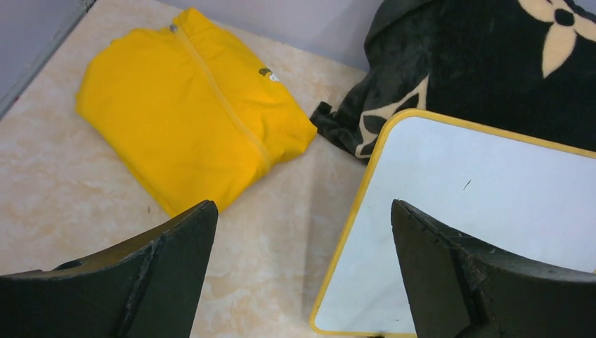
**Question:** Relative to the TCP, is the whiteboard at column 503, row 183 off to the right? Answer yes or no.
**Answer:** Yes.

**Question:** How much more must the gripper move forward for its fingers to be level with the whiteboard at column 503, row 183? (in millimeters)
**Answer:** Around 81 millimeters.

